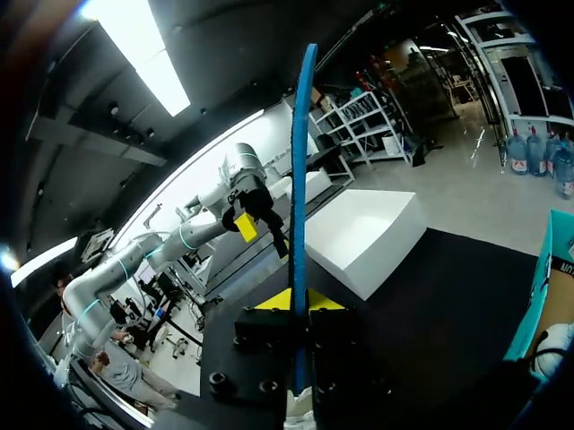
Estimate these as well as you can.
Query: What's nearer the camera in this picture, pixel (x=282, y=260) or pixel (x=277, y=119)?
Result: It looks like pixel (x=282, y=260) is nearer.
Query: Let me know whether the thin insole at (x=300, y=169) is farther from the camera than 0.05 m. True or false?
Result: True.
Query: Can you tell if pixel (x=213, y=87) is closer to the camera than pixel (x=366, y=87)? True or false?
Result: False.
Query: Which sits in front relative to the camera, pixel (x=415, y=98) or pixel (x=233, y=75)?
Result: Pixel (x=233, y=75), by the look of it.
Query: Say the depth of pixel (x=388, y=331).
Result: It's about 0.34 m away.
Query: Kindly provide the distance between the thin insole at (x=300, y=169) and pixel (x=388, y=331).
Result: Around 0.42 m.
